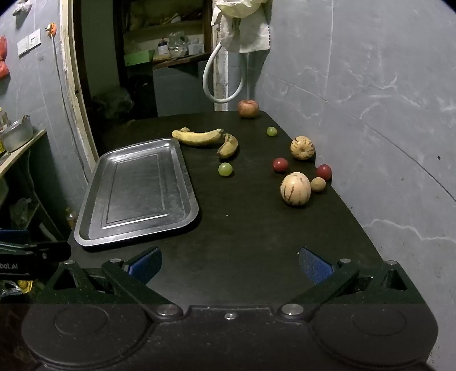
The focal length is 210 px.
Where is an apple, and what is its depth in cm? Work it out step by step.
Location: (248, 108)
Edge pixels: (237, 109), (259, 109)
Apparent size = 259 - 237 = 22 px
Real size ≈ 6.9 cm
Distance = focal length × real size / apparent size = 210 × 6.9 / 22 = 65.9 cm
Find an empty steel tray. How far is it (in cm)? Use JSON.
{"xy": [82, 228], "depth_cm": 28.2}
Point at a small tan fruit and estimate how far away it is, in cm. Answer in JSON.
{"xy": [317, 184], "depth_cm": 35.8}
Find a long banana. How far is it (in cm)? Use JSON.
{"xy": [198, 137], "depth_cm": 48.0}
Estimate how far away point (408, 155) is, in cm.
19.9
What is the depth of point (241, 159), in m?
0.458
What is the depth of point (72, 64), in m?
0.661
